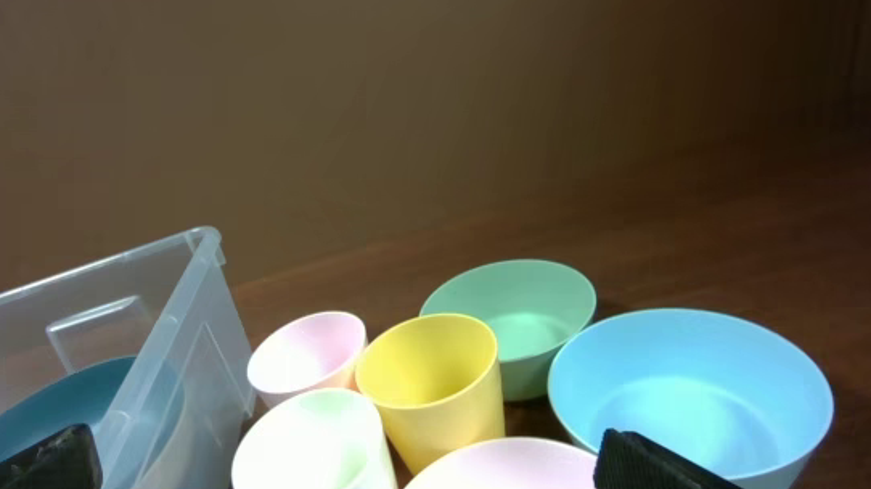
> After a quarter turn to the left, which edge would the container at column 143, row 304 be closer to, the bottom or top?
bottom
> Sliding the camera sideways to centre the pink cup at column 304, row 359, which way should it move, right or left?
left
